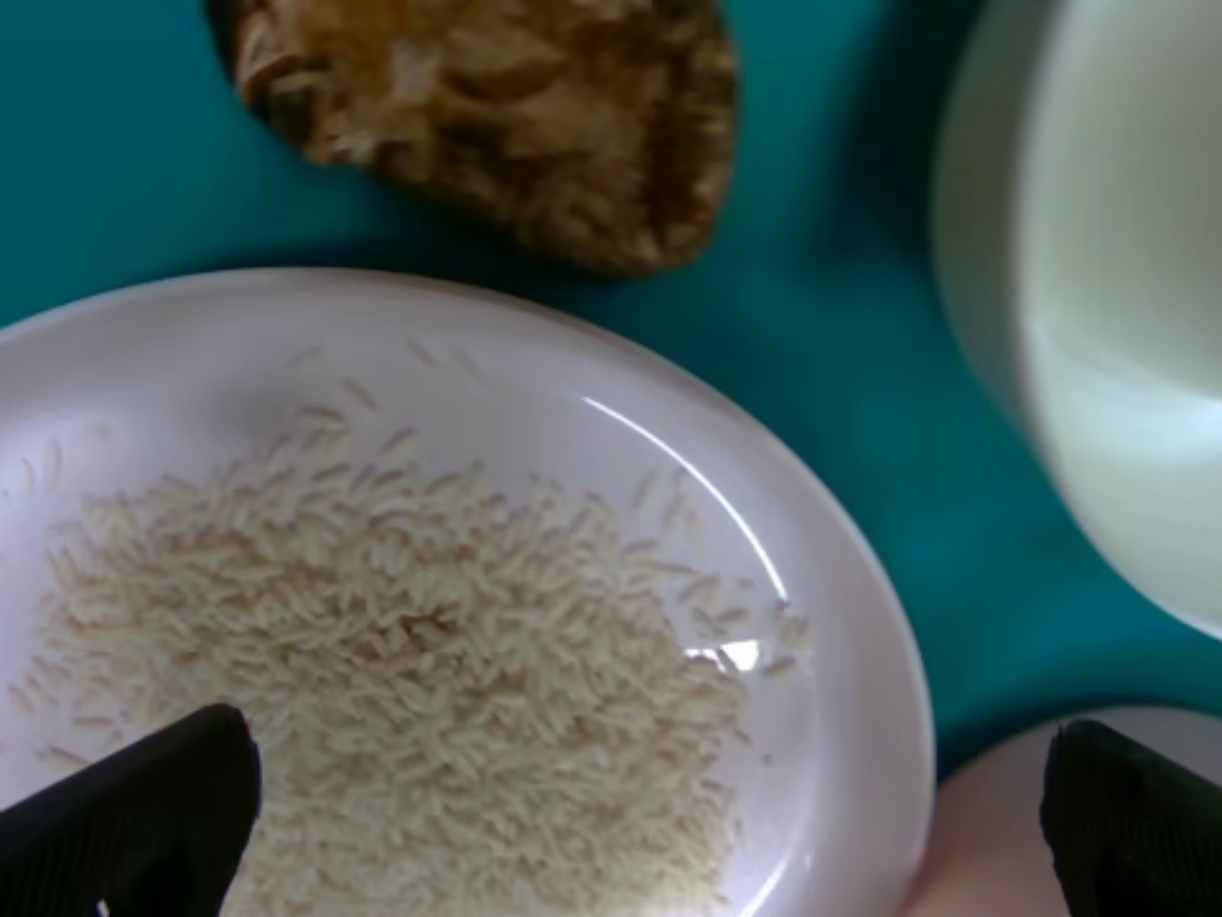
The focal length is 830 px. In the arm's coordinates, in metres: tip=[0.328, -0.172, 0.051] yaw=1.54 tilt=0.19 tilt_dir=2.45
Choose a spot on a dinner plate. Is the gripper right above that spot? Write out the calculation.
Dinner plate: pixel (151, 380)
Spot straight below the gripper: (618, 578)
Error right in the image ≈ -0.069 m
Error up in the image ≈ 0.034 m
Image right, in the arm's axes = (cos(yaw), sin(yaw)) = (cos(1.54), sin(1.54)) = (0.031, 1.000)
Image up, in the arm's axes = (-sin(yaw), cos(yaw)) = (-1.000, 0.031)
Move = error right × image right + error up × image up = -0.069 × (0.031, 1.000) + 0.034 × (-1.000, 0.031) = (-0.036, -0.068) m
Goal = tip + move = (0.328, -0.172) + (-0.036, -0.068) = (0.292, -0.240) m
Length of the move = √((-0.036)² + (-0.068)²) = 0.077 m
Lined up (within 0.02 m)? 0.077 ≥ 0.02, so no
